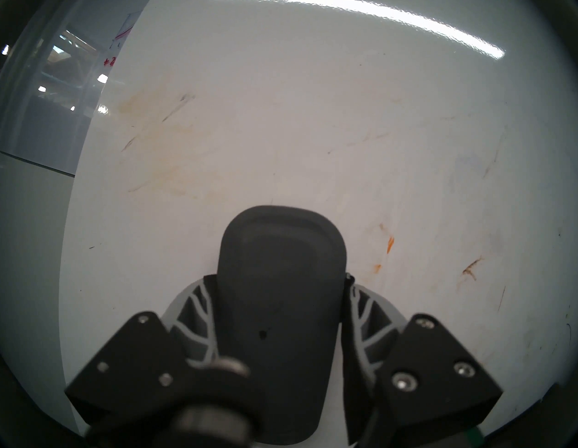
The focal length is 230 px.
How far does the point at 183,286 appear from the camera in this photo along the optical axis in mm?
126

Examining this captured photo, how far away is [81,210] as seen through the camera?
13.3 cm

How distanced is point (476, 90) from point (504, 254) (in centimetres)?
9.8

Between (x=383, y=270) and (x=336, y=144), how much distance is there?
7.2cm

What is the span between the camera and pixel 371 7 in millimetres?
116

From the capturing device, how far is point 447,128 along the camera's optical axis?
0.369 ft

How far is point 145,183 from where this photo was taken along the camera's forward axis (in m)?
0.13

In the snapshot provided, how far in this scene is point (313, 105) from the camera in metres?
0.12

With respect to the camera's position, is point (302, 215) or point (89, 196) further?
point (89, 196)

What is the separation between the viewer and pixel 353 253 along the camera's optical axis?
11.7 centimetres

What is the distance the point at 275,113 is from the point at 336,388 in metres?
0.16

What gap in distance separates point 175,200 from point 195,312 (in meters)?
0.07

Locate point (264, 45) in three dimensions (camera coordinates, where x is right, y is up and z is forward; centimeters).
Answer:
(-1.4, 10.9, 12.2)

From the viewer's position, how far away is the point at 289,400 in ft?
0.33

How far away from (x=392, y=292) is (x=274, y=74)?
0.14 metres

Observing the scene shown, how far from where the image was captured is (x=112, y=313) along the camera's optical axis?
0.427 feet

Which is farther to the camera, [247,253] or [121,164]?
[121,164]

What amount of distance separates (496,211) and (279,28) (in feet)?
0.55

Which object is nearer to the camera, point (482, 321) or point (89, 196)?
point (482, 321)

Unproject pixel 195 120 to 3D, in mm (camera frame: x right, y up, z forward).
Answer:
(-56, 62, 125)

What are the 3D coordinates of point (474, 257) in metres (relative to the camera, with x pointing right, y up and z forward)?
(0.102, -0.019, 0.111)
